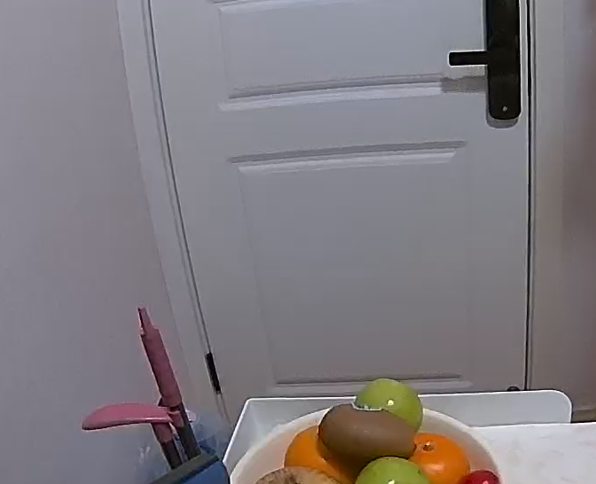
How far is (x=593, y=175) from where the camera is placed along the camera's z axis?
123.2 centimetres

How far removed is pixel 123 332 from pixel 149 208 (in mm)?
290

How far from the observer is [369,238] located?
137.3 cm

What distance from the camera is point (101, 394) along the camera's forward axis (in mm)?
1157

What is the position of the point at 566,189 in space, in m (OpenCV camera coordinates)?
(0.533, -0.114, 1.254)

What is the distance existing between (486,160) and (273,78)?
45.1 centimetres

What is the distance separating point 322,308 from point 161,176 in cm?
45.4

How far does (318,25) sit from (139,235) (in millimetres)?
555

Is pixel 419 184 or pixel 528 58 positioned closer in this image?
pixel 528 58

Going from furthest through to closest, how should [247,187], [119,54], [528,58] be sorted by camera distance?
[247,187], [119,54], [528,58]

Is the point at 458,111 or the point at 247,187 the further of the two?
the point at 247,187

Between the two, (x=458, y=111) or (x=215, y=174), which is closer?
(x=458, y=111)

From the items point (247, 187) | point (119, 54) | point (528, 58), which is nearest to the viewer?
point (528, 58)

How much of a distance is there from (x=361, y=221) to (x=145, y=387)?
1.862 ft

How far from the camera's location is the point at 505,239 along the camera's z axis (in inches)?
51.96

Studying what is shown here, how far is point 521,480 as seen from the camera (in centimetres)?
44.6

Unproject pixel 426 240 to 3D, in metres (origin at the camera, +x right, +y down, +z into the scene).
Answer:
(0.263, -0.003, 1.352)

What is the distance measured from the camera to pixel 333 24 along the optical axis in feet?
4.03

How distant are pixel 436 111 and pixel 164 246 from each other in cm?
65.1

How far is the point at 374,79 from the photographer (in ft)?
4.11

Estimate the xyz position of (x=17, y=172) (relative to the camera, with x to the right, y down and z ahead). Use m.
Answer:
(-0.434, -0.112, 0.951)

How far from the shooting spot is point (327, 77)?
1.27 metres

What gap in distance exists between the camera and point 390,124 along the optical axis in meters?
1.28
